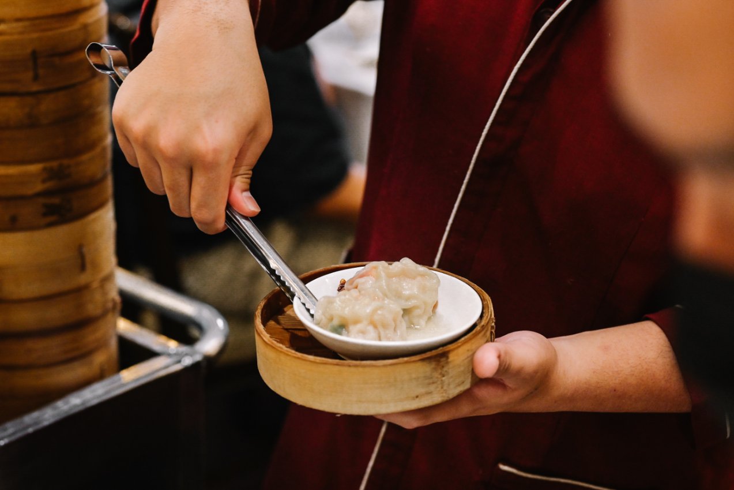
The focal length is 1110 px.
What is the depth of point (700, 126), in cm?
37.0
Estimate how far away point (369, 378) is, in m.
0.65
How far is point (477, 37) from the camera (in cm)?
82.3
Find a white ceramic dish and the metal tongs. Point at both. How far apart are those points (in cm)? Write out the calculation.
White ceramic dish: at (447, 310), depth ≈ 74.8 cm
Metal tongs: at (232, 217), depth ≈ 73.9 cm
Gap in the image plane ≈ 15.7 cm
Depth gap = 74.8 − 73.9 = 0.9 cm
Distance = √(gap in the image plane² + depth gap²) = √(15.7² + 0.9²) = 15.7 cm
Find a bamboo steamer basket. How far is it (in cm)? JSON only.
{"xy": [360, 377], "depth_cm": 65.1}
